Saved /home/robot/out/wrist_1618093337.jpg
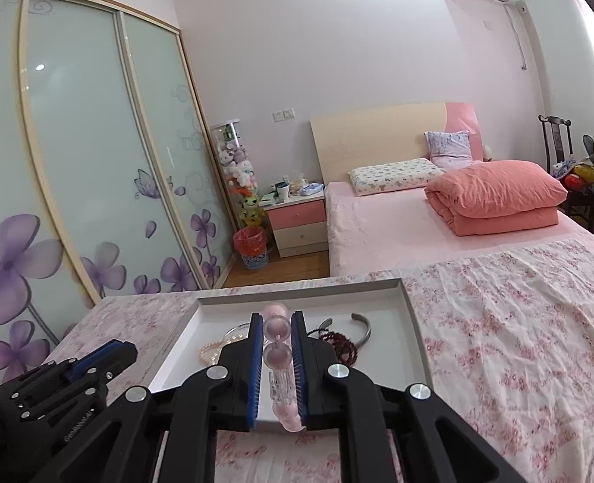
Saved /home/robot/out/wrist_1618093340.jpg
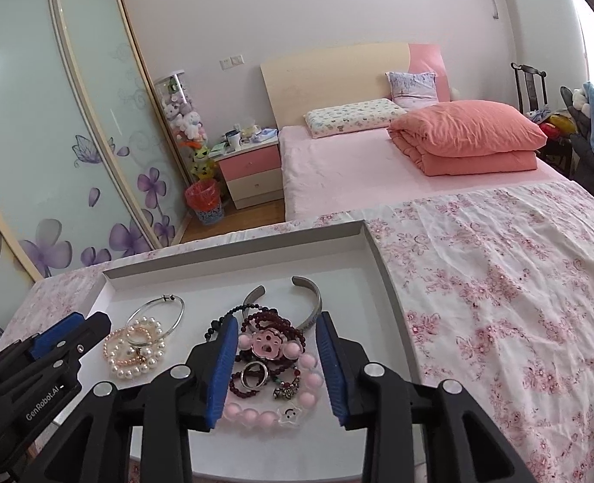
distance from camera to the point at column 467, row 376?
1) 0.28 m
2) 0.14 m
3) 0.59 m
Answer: 2)
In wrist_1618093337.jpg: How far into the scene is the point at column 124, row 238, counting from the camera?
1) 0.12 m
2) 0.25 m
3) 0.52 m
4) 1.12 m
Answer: 4)
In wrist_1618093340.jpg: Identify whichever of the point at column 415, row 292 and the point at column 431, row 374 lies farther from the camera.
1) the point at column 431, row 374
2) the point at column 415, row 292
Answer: 2)
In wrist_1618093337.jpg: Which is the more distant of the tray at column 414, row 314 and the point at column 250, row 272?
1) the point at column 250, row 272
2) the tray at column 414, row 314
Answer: 1)
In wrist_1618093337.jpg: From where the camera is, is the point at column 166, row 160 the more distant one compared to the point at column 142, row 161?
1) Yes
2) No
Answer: 1)
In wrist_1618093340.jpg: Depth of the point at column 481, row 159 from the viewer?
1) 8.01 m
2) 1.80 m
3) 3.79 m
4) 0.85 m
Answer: 4)
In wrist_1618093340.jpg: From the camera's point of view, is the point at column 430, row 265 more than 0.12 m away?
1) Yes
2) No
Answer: 1)
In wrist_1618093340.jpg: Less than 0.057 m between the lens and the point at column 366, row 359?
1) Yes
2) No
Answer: 2)
